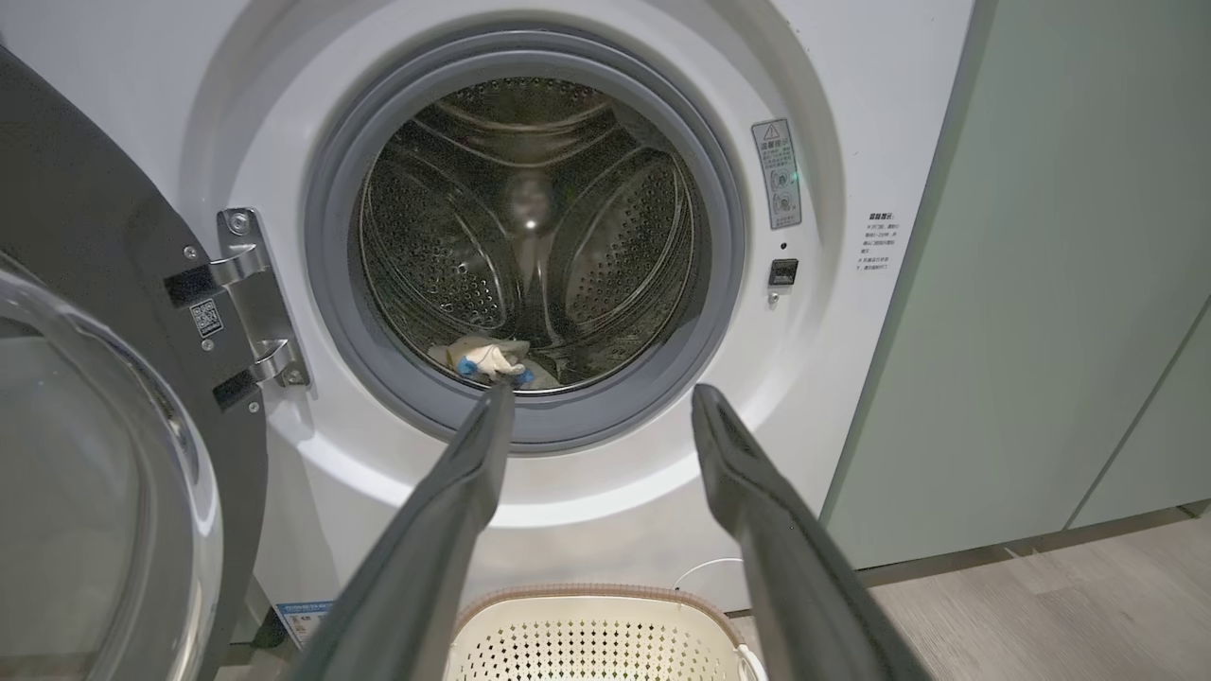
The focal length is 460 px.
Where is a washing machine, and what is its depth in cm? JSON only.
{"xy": [712, 192], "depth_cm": 33.8}
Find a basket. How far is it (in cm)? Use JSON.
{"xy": [587, 632], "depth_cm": 50.2}
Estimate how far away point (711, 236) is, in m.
0.36
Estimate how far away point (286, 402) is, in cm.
37.7
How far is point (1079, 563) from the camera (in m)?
0.68
